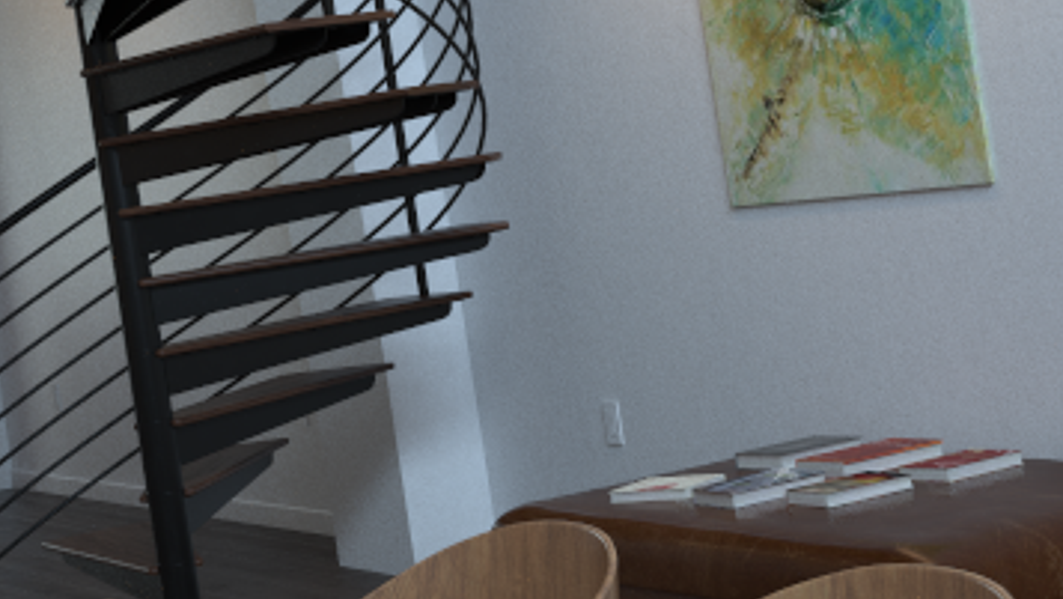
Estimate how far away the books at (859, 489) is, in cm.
571.4
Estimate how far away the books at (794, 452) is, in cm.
640.6
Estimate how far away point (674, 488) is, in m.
6.172
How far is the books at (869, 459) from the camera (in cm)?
611.2
